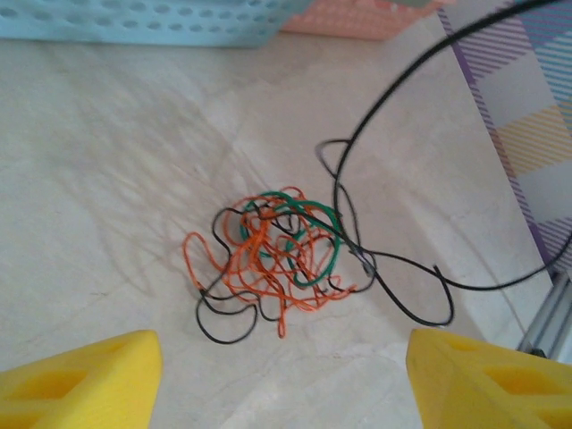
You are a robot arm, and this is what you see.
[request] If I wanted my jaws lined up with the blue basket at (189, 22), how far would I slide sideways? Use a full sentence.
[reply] I need to move sideways to line up with the blue basket, and the move is 58 millimeters left.
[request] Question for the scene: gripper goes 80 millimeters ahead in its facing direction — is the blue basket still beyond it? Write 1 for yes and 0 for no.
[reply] 1
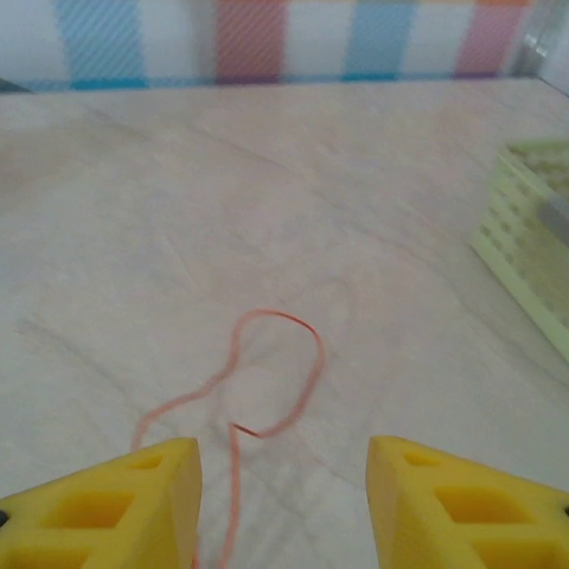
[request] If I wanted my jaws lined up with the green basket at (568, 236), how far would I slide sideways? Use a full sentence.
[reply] I need to move sideways to line up with the green basket, and the move is 158 millimeters right.
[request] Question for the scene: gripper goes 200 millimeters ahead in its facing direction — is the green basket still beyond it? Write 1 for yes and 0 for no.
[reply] 0
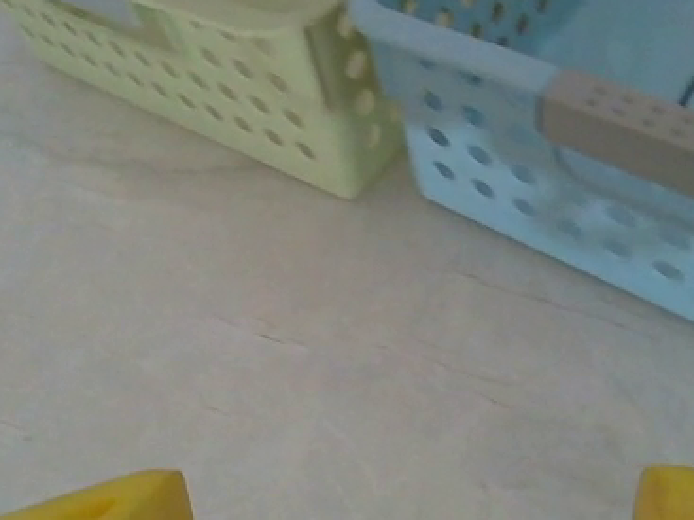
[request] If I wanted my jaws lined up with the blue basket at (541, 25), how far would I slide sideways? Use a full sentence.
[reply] I need to move sideways to line up with the blue basket at (541, 25), and the move is 52 millimeters right.
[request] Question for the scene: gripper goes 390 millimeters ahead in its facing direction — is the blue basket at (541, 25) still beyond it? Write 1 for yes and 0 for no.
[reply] 0
